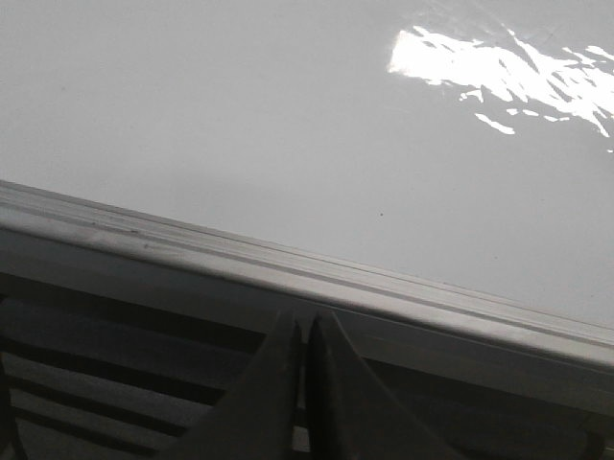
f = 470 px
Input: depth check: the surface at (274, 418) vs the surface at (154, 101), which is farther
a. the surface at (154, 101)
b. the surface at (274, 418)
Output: a
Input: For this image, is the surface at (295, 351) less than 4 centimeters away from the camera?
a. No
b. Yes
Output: a
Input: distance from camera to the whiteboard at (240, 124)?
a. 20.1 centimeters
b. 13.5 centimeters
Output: a
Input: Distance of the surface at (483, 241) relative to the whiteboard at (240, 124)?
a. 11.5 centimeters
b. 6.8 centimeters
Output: a
